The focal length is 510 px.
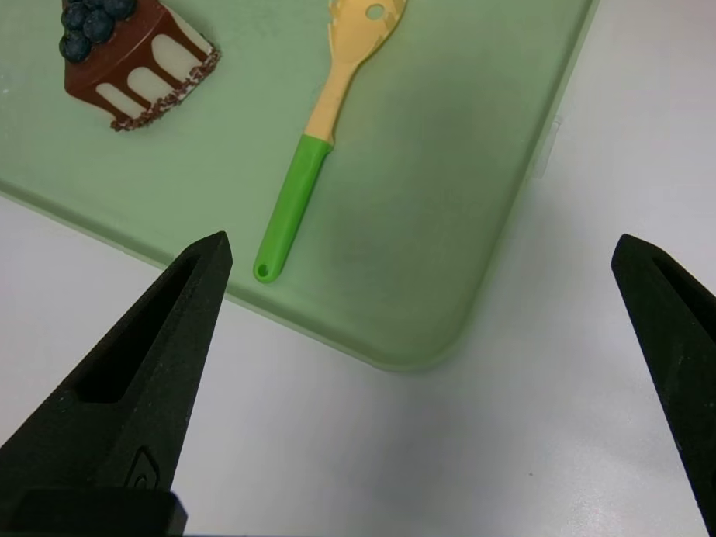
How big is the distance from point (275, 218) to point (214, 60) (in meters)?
0.105

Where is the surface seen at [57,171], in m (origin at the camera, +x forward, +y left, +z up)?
(0.315, 0.185, 0.060)

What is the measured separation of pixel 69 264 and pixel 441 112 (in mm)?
233

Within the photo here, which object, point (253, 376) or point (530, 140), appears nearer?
point (530, 140)

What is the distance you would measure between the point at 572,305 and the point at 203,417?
0.638ft

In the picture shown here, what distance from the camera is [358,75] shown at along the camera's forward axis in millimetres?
265

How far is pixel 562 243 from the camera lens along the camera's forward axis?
22.7cm

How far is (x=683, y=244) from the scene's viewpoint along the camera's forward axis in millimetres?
213

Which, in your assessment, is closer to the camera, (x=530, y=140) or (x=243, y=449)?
(x=530, y=140)

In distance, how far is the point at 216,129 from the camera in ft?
0.936

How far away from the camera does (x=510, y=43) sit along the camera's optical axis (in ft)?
0.800

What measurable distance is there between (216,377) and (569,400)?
176mm

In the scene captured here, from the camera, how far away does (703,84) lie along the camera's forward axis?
8.59 inches

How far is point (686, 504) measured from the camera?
0.201 meters

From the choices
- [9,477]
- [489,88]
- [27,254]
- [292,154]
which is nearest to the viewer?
[9,477]

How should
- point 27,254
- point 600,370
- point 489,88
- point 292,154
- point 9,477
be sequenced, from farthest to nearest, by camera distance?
point 27,254, point 292,154, point 489,88, point 600,370, point 9,477

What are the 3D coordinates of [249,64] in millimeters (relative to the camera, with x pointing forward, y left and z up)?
(284, 61, 115)

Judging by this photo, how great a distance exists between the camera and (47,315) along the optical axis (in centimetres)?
30.6

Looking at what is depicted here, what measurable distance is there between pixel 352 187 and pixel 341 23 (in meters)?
0.085

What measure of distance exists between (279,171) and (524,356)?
156 millimetres

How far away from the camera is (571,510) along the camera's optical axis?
21.3 cm

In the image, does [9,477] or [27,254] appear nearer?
[9,477]

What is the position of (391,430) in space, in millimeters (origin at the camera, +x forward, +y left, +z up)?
(239, -16, -77)
